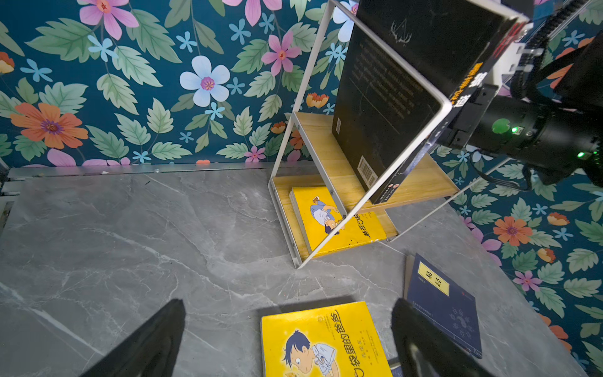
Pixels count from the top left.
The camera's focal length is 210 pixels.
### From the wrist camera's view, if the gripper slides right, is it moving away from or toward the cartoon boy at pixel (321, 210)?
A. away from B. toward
B

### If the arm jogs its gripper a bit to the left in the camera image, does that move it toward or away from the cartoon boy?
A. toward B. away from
B

